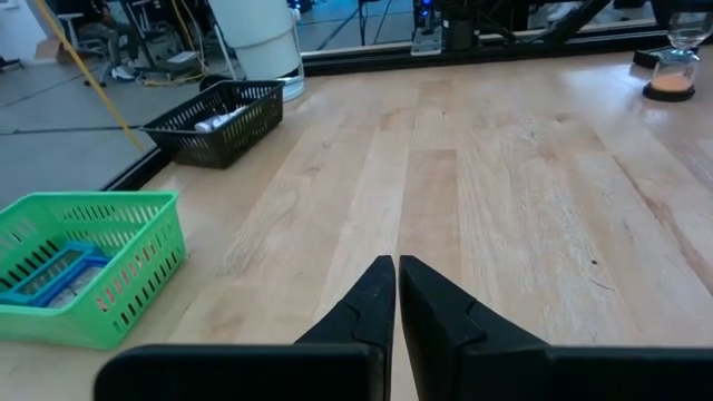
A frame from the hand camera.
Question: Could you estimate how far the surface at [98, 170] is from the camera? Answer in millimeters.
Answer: 2293 millimeters.

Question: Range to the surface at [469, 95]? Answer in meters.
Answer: 0.486 meters.

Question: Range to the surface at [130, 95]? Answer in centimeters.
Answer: 350.0 centimeters.

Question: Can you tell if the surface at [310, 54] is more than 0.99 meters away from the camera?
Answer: No.

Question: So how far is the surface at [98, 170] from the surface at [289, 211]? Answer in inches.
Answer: 100.2 inches.

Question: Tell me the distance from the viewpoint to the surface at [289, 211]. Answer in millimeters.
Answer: 331 millimeters.

